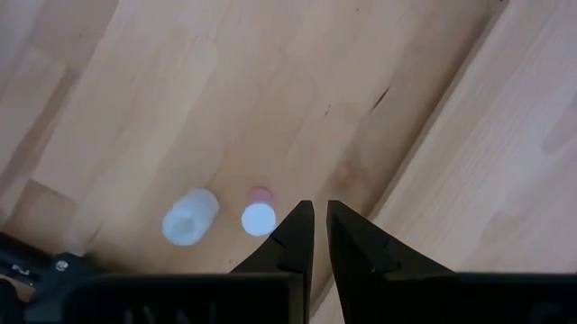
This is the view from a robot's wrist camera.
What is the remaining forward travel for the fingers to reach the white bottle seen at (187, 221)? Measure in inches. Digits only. 3.8
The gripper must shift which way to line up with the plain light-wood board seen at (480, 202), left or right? right
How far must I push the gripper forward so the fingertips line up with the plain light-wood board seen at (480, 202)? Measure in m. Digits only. 0.131
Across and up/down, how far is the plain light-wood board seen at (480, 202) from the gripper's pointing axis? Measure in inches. right: 6.1, then down: 2.4
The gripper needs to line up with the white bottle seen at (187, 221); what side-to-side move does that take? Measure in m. left: 0.090
